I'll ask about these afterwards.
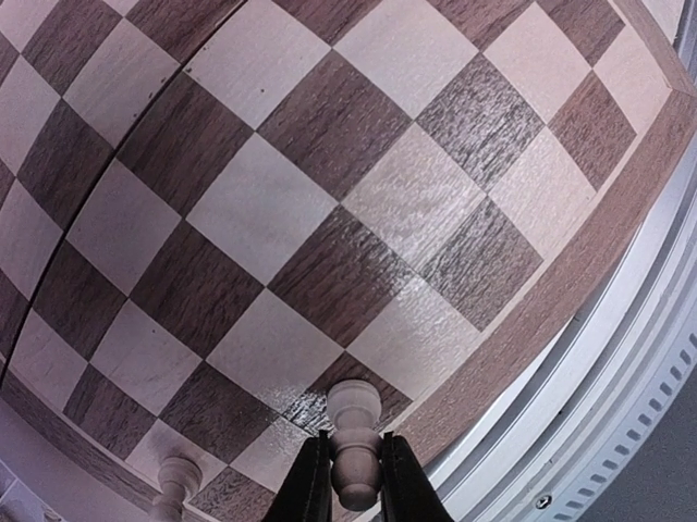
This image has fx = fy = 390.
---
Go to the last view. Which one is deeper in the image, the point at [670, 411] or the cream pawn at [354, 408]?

point at [670, 411]

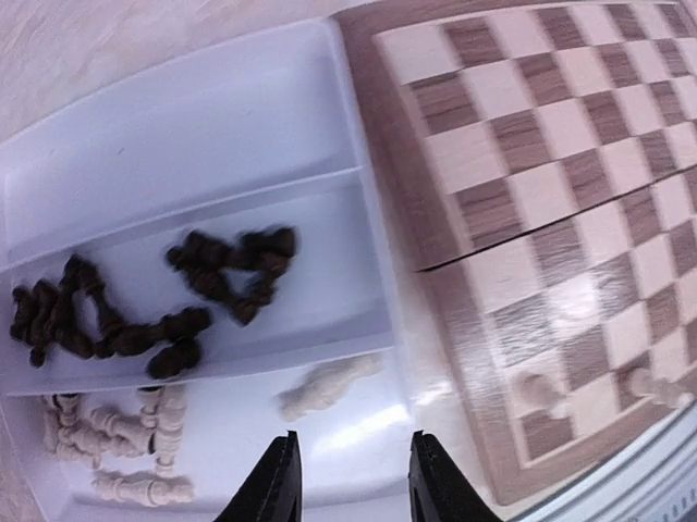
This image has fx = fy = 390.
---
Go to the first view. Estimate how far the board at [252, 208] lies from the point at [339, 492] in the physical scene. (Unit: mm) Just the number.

74

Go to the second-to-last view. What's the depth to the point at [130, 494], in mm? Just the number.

117

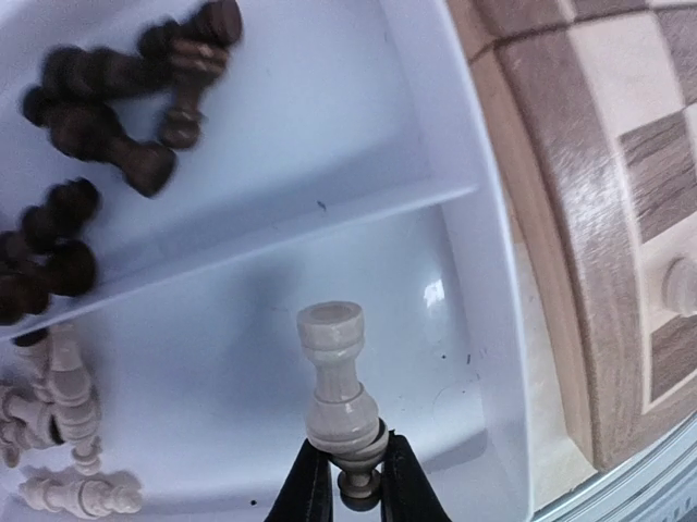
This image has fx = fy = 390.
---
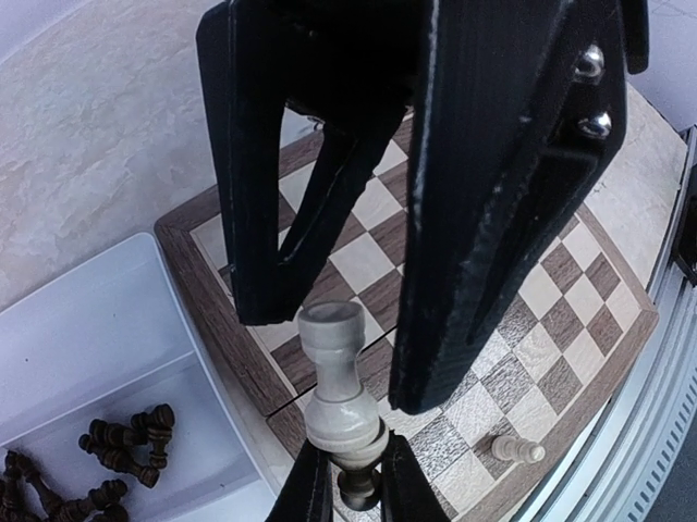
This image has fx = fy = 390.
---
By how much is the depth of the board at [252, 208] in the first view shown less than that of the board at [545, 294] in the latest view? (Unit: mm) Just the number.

146

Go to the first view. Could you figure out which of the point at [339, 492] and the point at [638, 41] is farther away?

point at [638, 41]

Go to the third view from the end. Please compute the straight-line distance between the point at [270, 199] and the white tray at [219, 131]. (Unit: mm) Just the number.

51

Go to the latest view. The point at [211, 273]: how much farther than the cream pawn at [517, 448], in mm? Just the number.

40

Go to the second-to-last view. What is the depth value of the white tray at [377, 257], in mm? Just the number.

105

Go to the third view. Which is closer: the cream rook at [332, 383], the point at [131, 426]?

cream rook at [332, 383]

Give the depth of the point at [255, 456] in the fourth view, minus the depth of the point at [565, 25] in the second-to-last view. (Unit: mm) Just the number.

117

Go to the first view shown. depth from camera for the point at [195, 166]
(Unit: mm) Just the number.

96

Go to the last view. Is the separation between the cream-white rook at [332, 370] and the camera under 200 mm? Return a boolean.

true

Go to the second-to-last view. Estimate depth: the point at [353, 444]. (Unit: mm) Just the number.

76

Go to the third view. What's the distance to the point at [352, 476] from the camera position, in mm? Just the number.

78

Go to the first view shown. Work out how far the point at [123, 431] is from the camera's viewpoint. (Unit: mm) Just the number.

111

